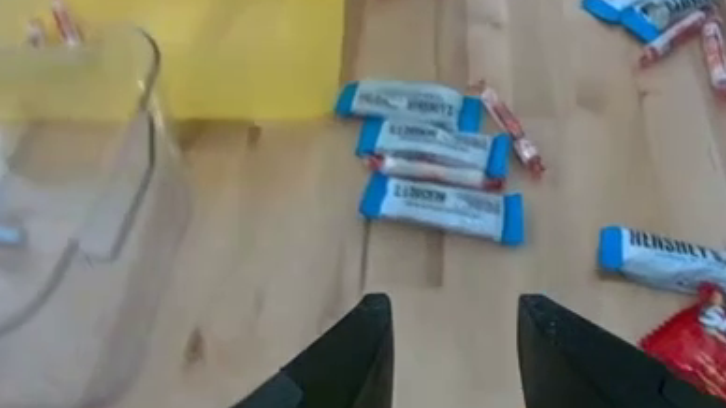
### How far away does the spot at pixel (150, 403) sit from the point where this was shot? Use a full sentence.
The spot at pixel (150, 403) is at a depth of 30.2 cm.

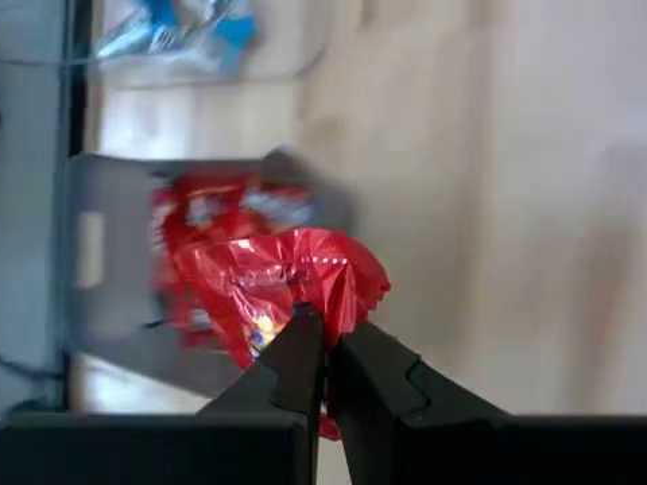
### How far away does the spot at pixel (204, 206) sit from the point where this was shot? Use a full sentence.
The spot at pixel (204, 206) is at a depth of 30.7 cm.

